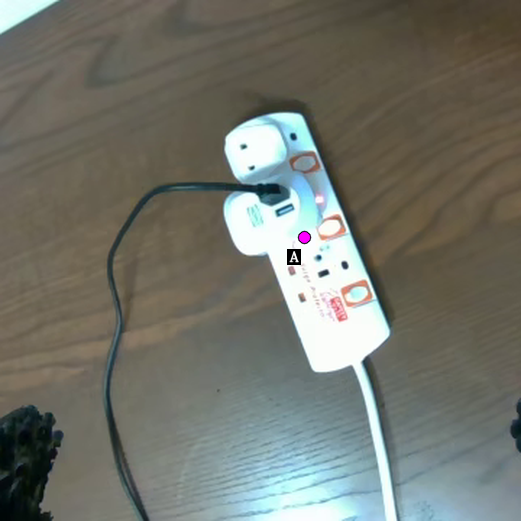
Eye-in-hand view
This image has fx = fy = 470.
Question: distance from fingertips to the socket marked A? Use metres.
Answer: 0.274 m

